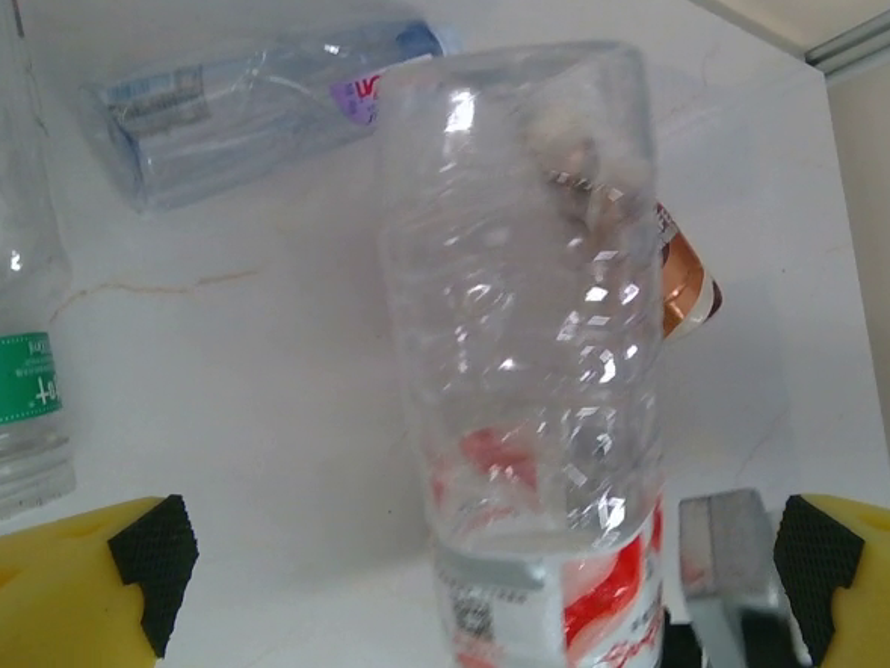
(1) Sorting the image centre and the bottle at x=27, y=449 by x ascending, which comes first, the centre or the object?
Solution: The object
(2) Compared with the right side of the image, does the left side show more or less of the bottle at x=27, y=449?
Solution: More
